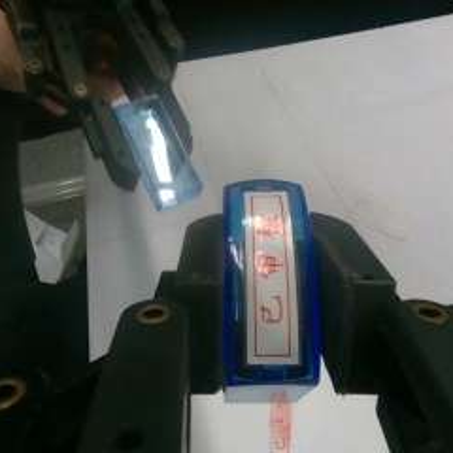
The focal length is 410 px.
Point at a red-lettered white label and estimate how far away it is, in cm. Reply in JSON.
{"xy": [272, 335], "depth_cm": 8.5}
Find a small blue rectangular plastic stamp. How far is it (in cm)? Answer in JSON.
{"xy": [270, 267], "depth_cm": 8.9}
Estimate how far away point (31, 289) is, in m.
0.361
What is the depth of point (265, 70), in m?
0.455
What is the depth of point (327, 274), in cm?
8.6
